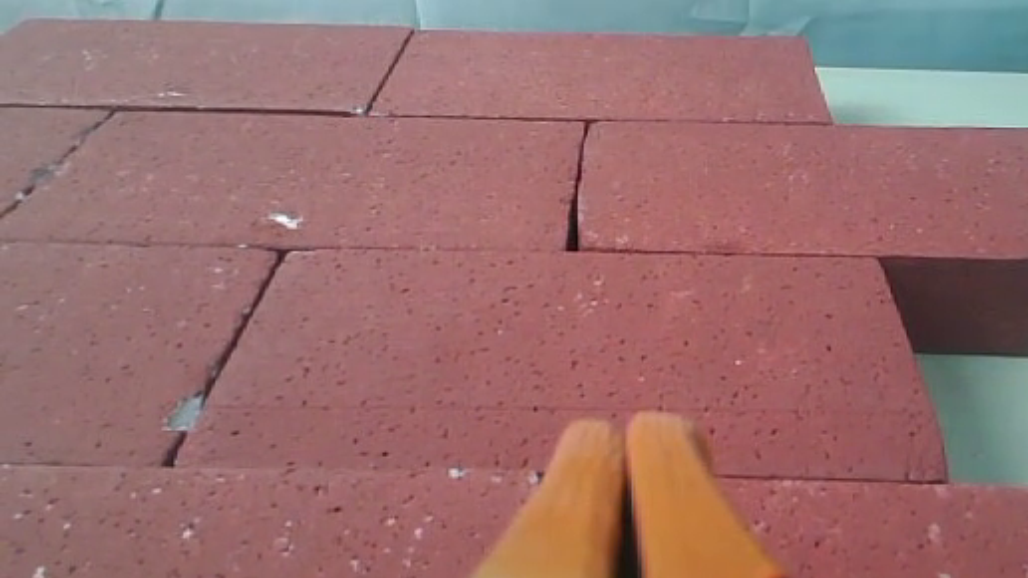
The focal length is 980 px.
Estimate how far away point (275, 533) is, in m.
0.276
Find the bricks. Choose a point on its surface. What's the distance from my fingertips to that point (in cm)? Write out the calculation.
Where the fingertips would meet: at (630, 491), depth ≈ 12.0 cm
Bricks: at (576, 341), depth ≈ 34.9 cm
Forward = object depth - fingertip depth = 34.9 - 12.0 = 22.9 cm
Right of the fingertips ≈ -2.0 cm
Down from the fingertips ≈ 0.8 cm
Distance = √(forward² + right² + down²) = √(22.9² + (-2.0)² + 0.8²) = 23.0 cm
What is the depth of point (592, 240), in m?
0.404
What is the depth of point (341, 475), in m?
0.294
